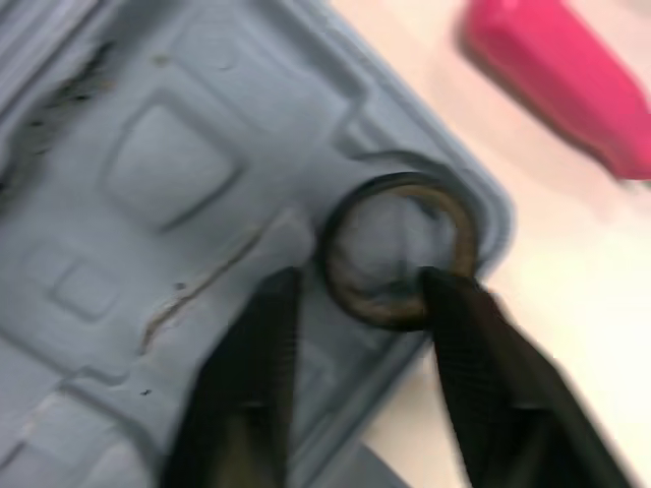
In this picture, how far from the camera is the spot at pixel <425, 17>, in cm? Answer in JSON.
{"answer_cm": 11.6}
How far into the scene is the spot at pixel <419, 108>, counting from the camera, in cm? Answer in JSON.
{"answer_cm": 10.3}
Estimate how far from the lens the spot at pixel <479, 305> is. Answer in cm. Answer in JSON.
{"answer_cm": 7.7}
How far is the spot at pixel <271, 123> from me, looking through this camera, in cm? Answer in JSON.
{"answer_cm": 10.8}
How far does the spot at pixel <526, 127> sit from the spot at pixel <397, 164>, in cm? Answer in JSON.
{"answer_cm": 5.1}
